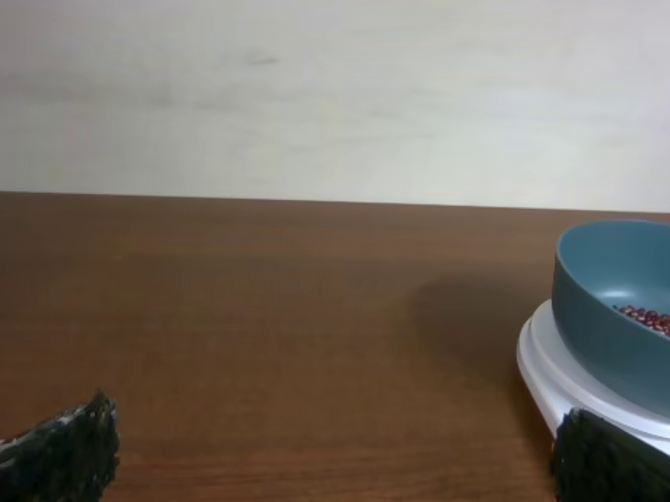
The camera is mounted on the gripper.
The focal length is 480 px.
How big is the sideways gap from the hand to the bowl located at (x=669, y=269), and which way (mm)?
Around 252mm to the right.
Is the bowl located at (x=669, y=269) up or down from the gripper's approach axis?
It's down in the gripper's frame.
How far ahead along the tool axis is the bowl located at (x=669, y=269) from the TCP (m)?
0.255m in the pointing direction.
